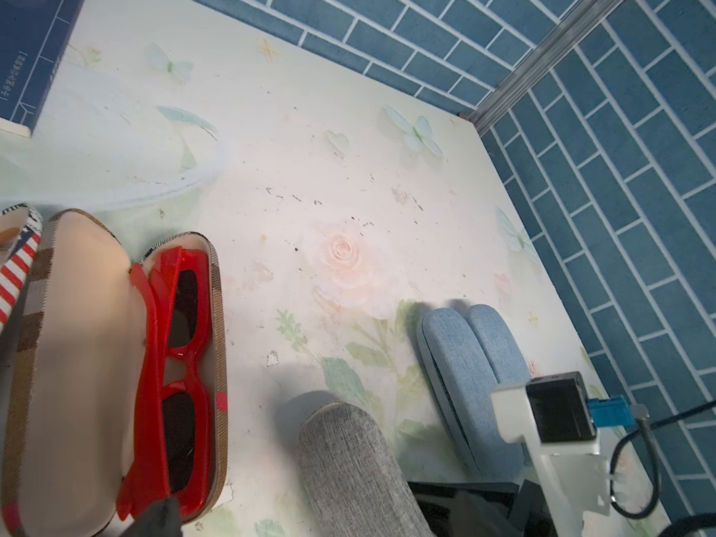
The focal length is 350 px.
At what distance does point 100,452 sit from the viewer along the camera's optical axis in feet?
0.503

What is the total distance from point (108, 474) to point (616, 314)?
2.364 feet

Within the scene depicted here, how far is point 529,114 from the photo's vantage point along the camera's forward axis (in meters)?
0.739

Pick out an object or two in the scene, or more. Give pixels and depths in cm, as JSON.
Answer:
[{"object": "flag-print case", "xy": [5, 283], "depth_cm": 14.0}]

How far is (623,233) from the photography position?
626 millimetres

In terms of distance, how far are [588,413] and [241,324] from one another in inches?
8.71

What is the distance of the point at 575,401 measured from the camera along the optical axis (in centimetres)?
19.4

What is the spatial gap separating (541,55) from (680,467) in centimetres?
66.1

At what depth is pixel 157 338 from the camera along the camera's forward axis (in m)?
0.179

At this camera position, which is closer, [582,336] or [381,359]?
[381,359]

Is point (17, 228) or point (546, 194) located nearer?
point (17, 228)

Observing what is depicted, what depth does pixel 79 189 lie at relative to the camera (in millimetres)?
228

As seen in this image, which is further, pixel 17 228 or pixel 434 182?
pixel 434 182

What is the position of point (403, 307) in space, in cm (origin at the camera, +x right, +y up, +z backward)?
(4.5, -4.1, -38.0)

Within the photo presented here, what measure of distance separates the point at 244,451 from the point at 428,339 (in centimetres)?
19.5

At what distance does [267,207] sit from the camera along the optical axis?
1.073ft

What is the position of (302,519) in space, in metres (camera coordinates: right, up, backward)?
(-0.038, -0.158, -0.218)

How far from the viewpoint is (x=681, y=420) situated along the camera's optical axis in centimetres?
56.1
